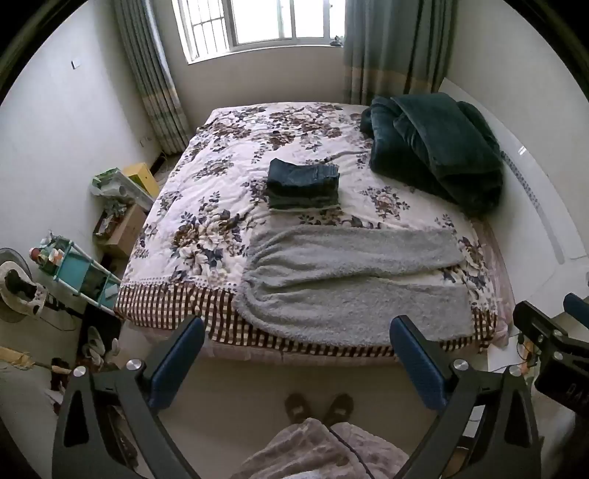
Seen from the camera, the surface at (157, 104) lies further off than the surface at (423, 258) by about 2.4 ft.
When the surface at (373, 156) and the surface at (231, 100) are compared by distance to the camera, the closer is the surface at (373, 156).
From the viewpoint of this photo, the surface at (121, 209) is 4.5 ft away.
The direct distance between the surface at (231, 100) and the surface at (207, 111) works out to 1.0 ft.
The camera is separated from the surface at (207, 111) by 6.1 ft.
